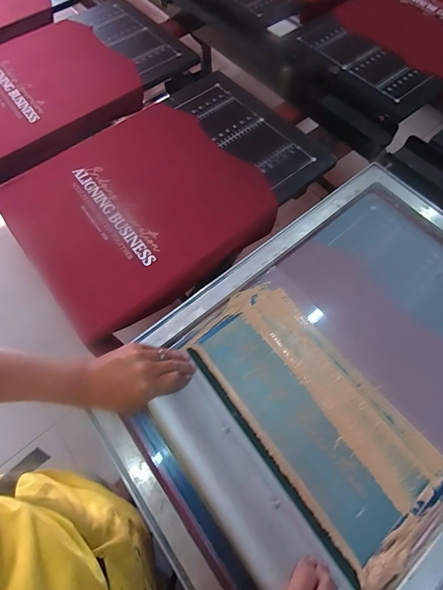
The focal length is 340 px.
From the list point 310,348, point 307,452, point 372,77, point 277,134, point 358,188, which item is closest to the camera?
point 307,452

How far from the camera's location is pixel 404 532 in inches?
17.53

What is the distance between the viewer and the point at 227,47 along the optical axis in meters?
0.892

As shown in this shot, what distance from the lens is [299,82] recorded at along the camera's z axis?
71.8cm

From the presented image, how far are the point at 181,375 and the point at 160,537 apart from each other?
192 millimetres

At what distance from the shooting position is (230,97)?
74.0cm

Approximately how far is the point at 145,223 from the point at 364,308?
0.423 metres

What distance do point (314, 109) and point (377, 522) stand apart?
77.2 centimetres

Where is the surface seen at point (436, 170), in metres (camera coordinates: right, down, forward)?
(0.430, -0.252, 0.643)

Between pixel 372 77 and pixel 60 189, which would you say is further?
pixel 372 77

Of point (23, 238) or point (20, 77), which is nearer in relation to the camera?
point (23, 238)

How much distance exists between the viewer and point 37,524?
0.324 meters

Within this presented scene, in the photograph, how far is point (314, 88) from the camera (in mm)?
720

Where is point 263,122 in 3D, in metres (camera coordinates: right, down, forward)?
(0.093, -0.384, 0.710)

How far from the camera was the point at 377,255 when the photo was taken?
23.23 inches

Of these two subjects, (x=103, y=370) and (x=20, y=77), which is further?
(x=20, y=77)

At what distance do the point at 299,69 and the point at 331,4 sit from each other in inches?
15.53

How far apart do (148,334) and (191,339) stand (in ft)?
0.226

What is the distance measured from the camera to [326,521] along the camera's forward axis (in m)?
0.452

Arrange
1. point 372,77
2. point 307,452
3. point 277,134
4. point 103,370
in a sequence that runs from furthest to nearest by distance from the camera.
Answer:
point 372,77 > point 277,134 > point 307,452 > point 103,370

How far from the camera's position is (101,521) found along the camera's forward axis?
43.1 cm

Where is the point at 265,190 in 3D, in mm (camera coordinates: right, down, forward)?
(87, -209, 642)

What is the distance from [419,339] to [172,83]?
30.58 inches
